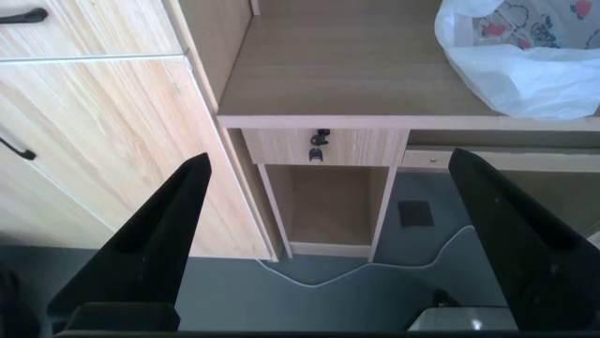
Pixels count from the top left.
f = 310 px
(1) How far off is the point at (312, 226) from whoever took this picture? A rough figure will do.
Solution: Roughly 100 centimetres
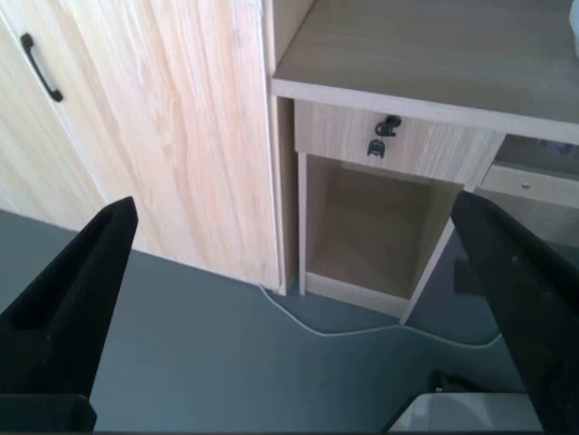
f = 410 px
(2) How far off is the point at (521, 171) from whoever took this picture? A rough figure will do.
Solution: Roughly 60 centimetres
